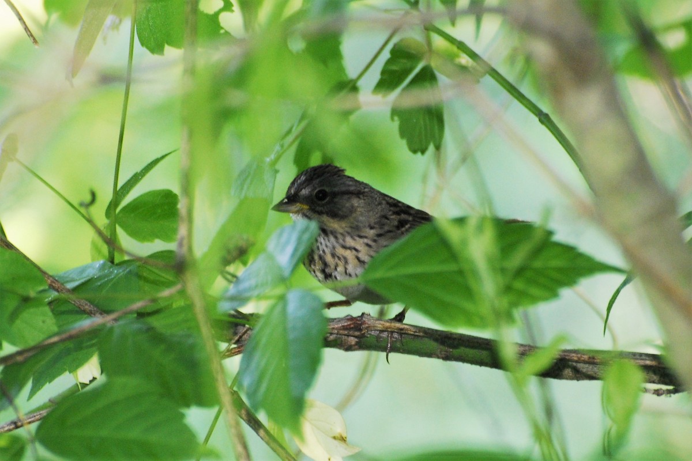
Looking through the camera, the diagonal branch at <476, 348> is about 376 millimetres away.
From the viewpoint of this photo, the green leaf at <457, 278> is 312 millimetres away.
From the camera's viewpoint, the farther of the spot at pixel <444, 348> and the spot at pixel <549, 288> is the spot at pixel <444, 348>.
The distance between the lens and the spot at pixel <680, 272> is 282 millimetres.
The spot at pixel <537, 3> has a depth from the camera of 293 millimetres.
